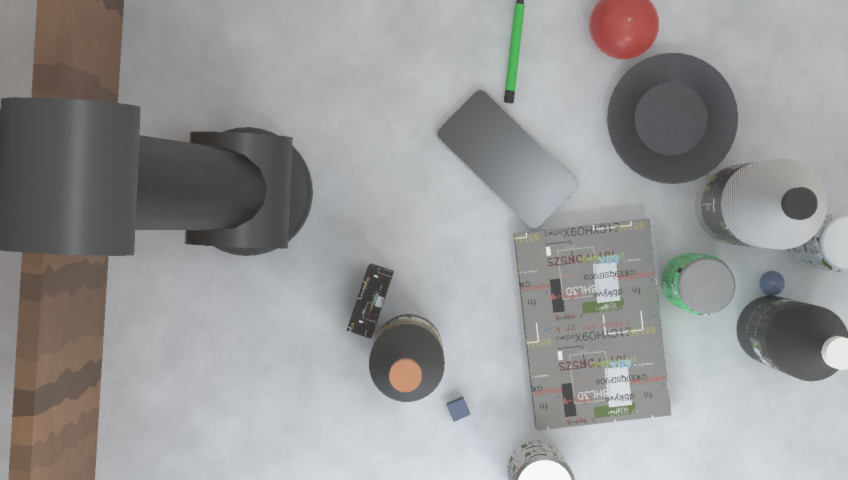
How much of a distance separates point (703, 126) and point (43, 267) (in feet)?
2.43

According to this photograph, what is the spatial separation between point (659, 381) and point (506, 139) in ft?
1.04

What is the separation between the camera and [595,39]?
169.6cm

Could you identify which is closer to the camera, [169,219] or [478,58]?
[169,219]

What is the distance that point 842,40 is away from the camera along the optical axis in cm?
174.0

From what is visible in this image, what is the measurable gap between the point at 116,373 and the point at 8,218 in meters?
0.59

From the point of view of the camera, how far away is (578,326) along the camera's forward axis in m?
1.72

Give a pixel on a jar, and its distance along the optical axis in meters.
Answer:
[698,283], 1.629 meters

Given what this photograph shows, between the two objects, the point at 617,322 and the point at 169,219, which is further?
the point at 617,322

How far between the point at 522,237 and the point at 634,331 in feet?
0.53

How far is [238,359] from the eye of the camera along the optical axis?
68.74 inches

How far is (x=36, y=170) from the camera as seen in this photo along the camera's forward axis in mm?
1168

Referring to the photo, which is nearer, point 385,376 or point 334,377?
point 385,376

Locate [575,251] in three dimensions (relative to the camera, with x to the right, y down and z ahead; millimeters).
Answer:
(166, 13, 1718)

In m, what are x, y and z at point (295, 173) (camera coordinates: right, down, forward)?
(-0.140, -0.073, 1.708)

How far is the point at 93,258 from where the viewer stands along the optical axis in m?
1.66

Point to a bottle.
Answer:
[762, 204]

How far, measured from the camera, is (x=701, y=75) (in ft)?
5.67

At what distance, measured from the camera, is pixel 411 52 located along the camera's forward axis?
68.51 inches
